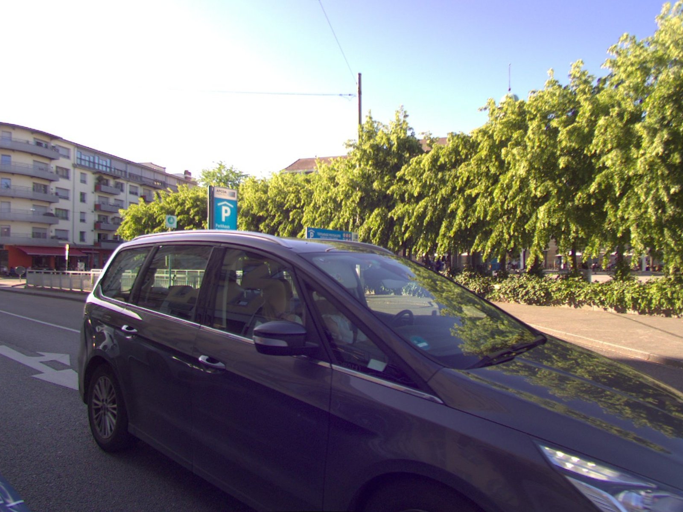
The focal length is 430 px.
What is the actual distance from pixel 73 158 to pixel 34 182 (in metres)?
7.47

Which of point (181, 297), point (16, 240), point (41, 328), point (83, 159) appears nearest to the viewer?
point (181, 297)

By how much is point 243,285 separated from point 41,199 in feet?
205

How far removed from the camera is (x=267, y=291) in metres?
4.65

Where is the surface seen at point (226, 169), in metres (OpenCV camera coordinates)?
(-15.77, -11.44, 57.36)

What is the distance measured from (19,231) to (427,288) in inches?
2473

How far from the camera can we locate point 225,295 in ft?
13.7

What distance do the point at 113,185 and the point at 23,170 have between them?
16098 mm

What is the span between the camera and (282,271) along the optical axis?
242 centimetres

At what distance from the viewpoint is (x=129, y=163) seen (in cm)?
6859

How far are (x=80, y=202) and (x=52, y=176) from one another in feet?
22.3

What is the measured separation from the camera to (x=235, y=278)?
10.2ft

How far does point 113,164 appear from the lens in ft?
217

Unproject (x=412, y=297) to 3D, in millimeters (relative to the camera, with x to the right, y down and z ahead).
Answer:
(560, 322, 3444)

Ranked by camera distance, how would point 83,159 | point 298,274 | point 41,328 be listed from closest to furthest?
point 298,274
point 41,328
point 83,159

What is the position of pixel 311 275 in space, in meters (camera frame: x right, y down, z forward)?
(-0.20, 0.13, 2.86)

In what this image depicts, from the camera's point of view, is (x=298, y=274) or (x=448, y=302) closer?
(x=298, y=274)

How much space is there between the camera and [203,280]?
498 cm

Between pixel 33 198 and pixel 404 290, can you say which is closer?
pixel 404 290

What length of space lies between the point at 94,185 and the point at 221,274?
231ft

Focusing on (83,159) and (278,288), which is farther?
(83,159)

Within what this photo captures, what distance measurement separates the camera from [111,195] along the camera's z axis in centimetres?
6393

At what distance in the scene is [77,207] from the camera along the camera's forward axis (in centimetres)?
5930
